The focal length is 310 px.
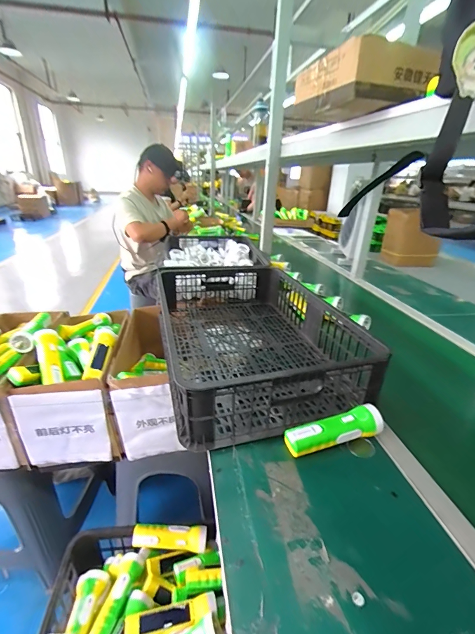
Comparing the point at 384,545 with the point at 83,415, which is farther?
the point at 83,415

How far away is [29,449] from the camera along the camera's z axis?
29.35 inches

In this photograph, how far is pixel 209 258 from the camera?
1.581 metres

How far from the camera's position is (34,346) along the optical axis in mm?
786

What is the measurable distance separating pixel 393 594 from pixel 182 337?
2.166 ft

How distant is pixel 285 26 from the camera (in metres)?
1.029

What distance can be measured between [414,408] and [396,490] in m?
0.900

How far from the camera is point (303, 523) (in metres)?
0.425

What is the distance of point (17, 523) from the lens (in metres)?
0.894

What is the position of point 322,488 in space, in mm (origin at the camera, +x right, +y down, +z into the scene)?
(129, 260, 476)

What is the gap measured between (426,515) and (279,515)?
205 millimetres

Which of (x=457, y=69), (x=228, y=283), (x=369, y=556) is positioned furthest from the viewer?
(x=228, y=283)

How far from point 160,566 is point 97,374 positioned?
1.502 ft

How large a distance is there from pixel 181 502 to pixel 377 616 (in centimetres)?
101.9

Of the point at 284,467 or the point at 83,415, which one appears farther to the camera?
the point at 83,415

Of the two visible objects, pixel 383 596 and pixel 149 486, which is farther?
pixel 149 486

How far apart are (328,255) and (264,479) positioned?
1745mm

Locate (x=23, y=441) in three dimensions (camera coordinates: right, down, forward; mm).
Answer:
(-500, 290, 732)

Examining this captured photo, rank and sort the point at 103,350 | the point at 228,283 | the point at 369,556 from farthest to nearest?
the point at 228,283 → the point at 103,350 → the point at 369,556

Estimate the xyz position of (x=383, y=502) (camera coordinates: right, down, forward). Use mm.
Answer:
(212, 270, 457)

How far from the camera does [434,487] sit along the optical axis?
47.1 centimetres

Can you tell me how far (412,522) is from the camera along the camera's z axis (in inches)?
16.87

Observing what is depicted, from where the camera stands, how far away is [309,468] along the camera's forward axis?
0.508m
